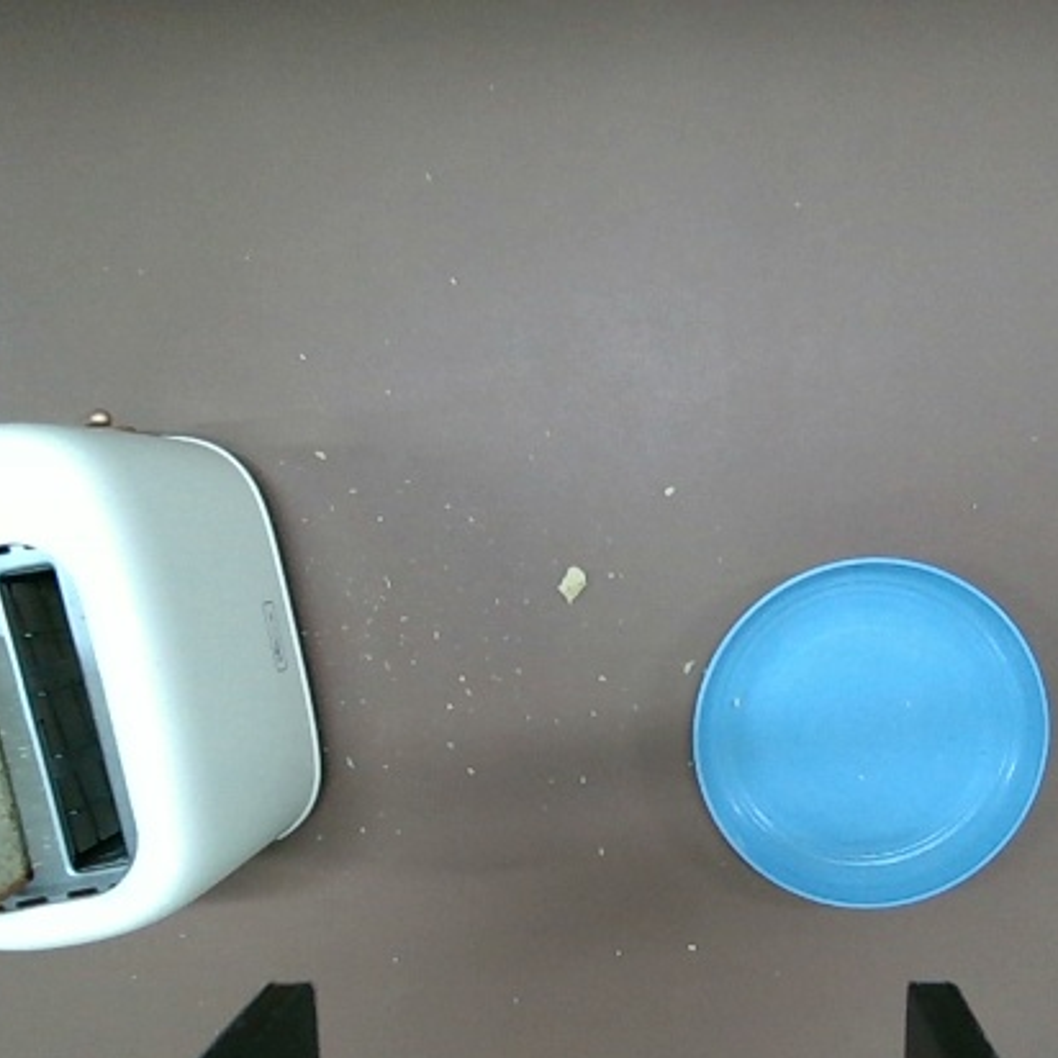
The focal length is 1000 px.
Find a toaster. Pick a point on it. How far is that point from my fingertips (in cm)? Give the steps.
Where the fingertips would meet: at (616, 1003), depth ≈ 16.4 cm
Toaster: at (109, 563), depth ≈ 40.1 cm
Ahead = object depth - fingertip depth = 40.1 - 16.4 = 23.7 cm
Right of the fingertips ≈ -22.1 cm
Down from the fingertips ≈ -8.8 cm
Distance = √(ahead² + right² + down²) = √(23.7² + (-22.1)² + (-8.8)²) = 33.6 cm
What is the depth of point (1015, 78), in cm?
53.7
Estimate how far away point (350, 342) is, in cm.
54.8
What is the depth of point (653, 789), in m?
0.58
